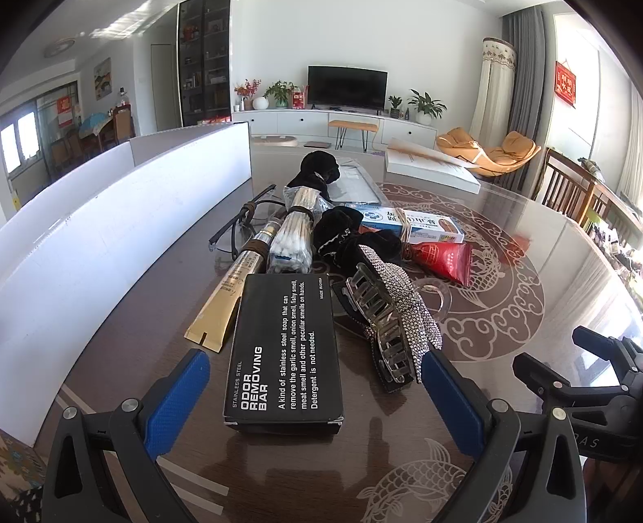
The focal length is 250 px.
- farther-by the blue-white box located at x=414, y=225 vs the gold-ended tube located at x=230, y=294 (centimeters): 8.7
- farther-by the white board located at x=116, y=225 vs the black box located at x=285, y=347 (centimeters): 3.0
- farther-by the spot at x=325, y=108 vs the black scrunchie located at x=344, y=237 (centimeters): 241.1
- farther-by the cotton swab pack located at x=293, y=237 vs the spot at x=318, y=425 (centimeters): 10.4
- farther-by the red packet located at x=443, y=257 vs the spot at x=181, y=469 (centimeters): 13.4
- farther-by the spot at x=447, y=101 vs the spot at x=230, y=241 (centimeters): 199.3
